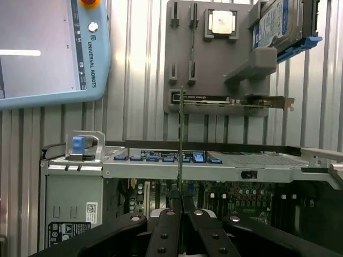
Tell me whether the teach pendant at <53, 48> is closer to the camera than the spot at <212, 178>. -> no
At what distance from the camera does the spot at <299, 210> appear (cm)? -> It's 39.9 centimetres away.
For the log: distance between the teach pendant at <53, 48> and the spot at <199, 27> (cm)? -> Just about 27.0 centimetres.
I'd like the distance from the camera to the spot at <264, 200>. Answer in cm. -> Around 40.3 centimetres.
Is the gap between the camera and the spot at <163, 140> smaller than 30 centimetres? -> no
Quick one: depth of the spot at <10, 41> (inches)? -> Depth: 14.5 inches.
